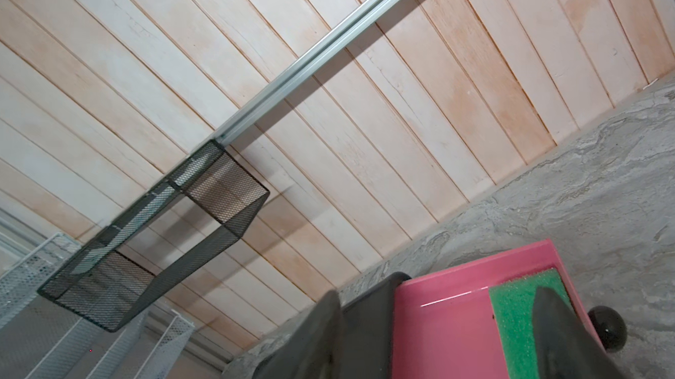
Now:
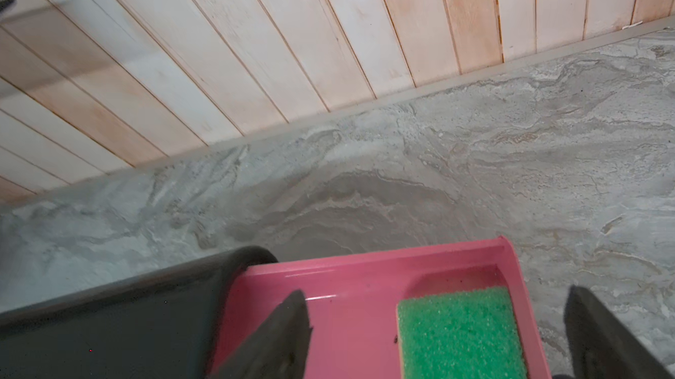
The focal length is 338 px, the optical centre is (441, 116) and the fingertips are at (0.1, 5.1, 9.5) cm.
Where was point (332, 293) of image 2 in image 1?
[450, 296]
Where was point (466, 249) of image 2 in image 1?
[524, 250]
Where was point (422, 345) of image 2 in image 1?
[506, 308]
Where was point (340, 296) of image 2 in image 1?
[454, 297]
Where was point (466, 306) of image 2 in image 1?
[530, 283]
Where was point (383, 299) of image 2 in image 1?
[482, 297]
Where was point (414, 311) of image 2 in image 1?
[498, 291]
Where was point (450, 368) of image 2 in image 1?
[524, 315]
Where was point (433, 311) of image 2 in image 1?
[509, 289]
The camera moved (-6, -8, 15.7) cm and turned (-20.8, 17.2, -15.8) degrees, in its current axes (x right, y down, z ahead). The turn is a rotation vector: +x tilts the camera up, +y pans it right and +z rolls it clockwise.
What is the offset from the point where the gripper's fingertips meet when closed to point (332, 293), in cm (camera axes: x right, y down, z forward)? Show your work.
In image 1: (450, 296)
Lens distortion: small
Without the rotation = (450, 296) rotated by (20.8, -17.2, 15.8) degrees = (320, 147)
Shift in y = 147 − 293 = -146 px
Pixels from centre = 147 − 116 = 31 px
Depth = (focal length × move down − pixels from centre × move ahead) / shift = (338 × (-8) − 31 × 15.7) / (-146) = (-2704 − 486.7) / (-146) = -3190.7 / (-146) = 21.9 cm
Right of the camera ≈ -7.0 cm
Down from the camera ≈ 10.7 cm
Offset = (right, down, depth) − fingertips = (-7.0, 10.7, 21.9) − (0.1, 5.1, 9.5) = (-7.1, 5.6, 12.4) cm
If I closed now, would that point be between the fingertips? no
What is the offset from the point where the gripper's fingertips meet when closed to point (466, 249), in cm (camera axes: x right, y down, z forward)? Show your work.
In image 1: (524, 250)
Lens distortion: small
Without the rotation = (524, 250) rotated by (20.8, -17.2, 15.8) degrees = (399, 123)
Shift in y = 123 − 249 = -126 px
Pixels from centre = 123 − 116 = 7 px
Depth = (focal length × move down − pixels from centre × move ahead) / shift = (338 × (-8) − 7 × 15.7) / (-126) = (-2704 − 109.9) / (-126) = -2813.9 / (-126) = 22.3 cm
Right of the camera ≈ 1.7 cm
Down from the camera ≈ 8.2 cm
Offset = (right, down, depth) − fingertips = (1.7, 8.2, 22.3) − (0.1, 5.1, 9.5) = (1.6, 3.1, 12.8) cm
If I closed now, would that point be between the fingertips? no
